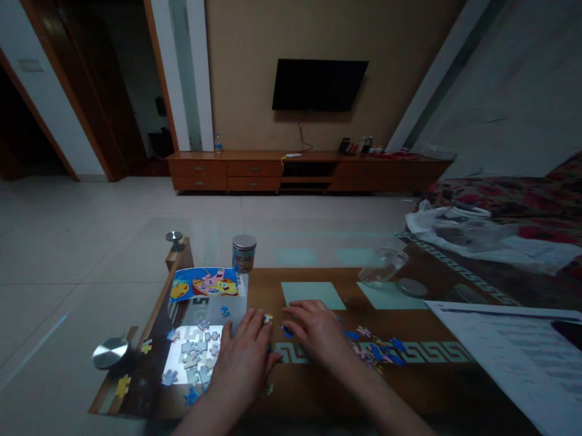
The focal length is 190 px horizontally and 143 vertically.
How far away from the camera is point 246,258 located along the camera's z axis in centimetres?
42.3

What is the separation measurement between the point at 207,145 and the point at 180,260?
157.3cm

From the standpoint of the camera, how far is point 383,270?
50.7 cm

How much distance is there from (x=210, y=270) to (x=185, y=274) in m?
0.058

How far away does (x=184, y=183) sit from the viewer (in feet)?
4.892

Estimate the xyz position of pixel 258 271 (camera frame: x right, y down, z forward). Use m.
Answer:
(-0.161, 0.349, 0.925)

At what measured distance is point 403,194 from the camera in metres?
2.332

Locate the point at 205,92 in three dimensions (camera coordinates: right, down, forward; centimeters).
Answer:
(-66.1, -130.8, 133.4)

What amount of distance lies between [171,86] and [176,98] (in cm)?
9.6

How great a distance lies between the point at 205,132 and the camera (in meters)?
1.520

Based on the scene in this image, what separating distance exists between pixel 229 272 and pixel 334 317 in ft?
0.786

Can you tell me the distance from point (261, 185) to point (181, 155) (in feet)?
2.900

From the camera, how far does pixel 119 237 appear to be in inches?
48.60

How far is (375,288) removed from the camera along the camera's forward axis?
19.86 inches

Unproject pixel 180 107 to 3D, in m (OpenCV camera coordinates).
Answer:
(-0.881, -1.198, 1.340)

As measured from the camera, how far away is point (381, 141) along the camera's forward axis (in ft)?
6.996

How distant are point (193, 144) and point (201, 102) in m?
0.424

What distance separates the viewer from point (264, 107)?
159.7 centimetres
